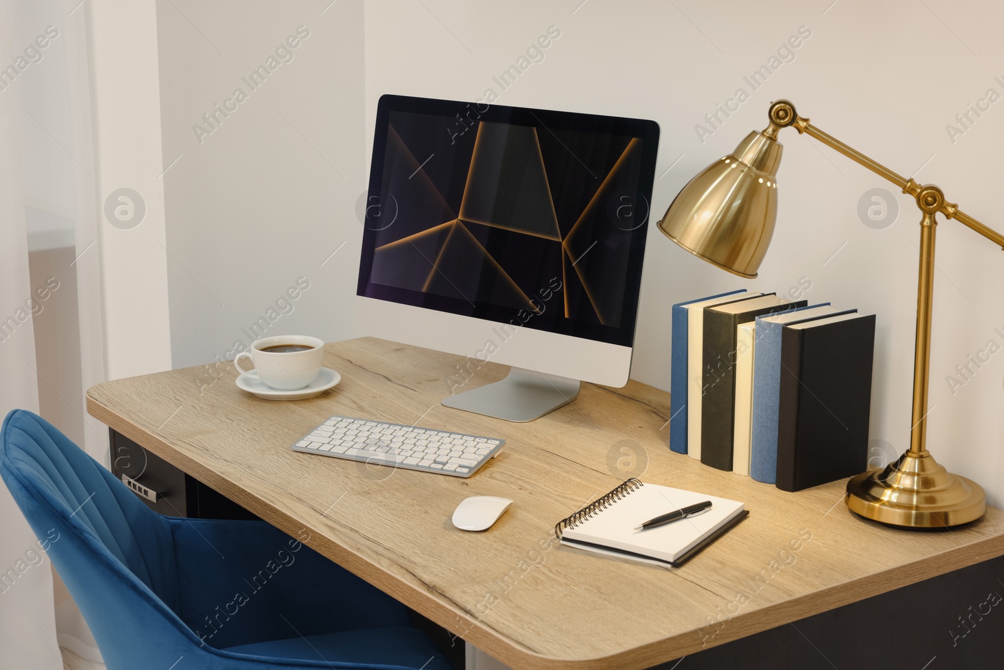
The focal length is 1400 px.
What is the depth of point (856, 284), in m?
1.789
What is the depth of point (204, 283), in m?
2.567
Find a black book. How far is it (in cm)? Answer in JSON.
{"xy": [824, 400], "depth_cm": 165.8}
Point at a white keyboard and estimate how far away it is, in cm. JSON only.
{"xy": [401, 445], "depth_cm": 179.2}
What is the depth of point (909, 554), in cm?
151.9
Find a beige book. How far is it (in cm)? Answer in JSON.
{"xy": [744, 398], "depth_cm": 171.7}
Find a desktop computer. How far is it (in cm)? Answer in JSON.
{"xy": [506, 243], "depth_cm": 194.5}
